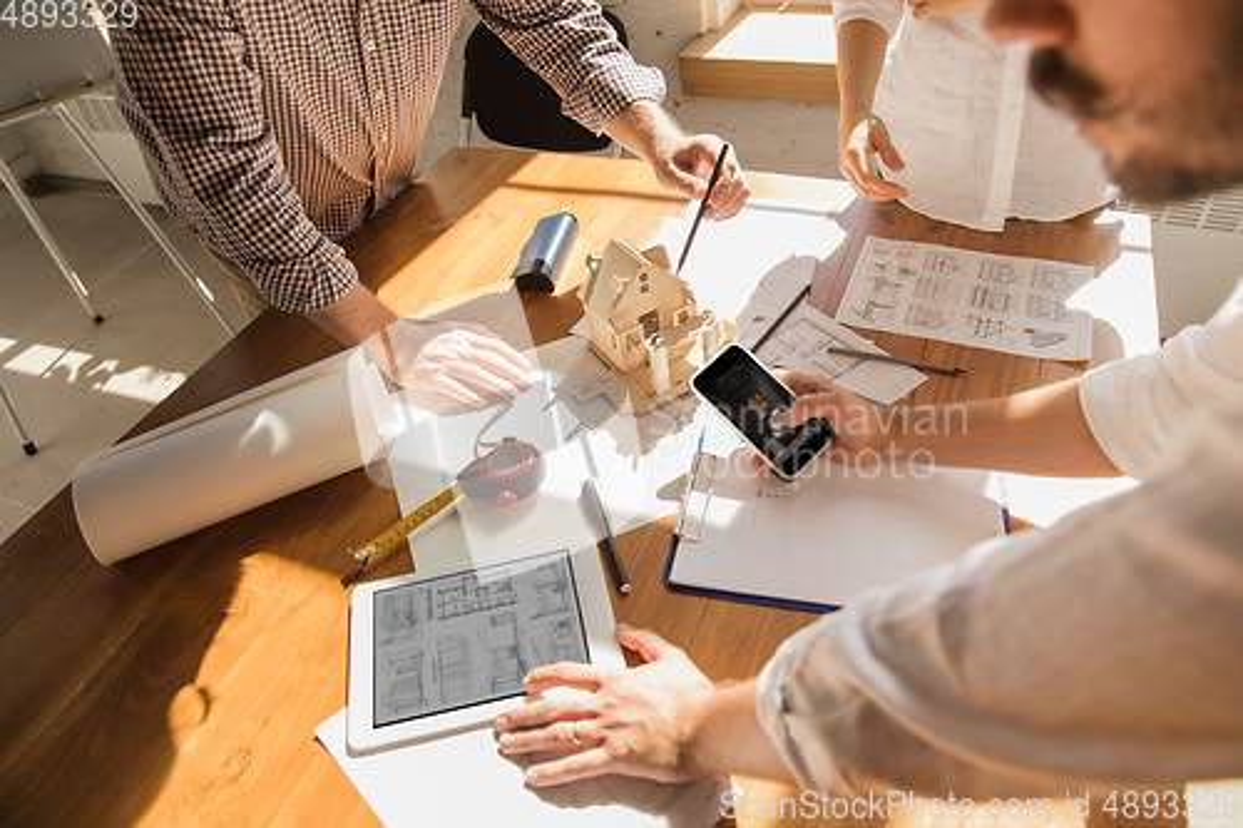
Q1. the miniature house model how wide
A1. 0.108 m

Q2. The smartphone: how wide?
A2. 0.056 m

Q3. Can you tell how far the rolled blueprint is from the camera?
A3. 0.711 m

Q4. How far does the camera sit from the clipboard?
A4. 0.660 m

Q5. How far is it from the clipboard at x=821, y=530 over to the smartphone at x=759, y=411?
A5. 0.118 m

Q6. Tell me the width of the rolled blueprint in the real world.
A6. 0.095 m

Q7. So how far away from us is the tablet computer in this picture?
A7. 0.631 m

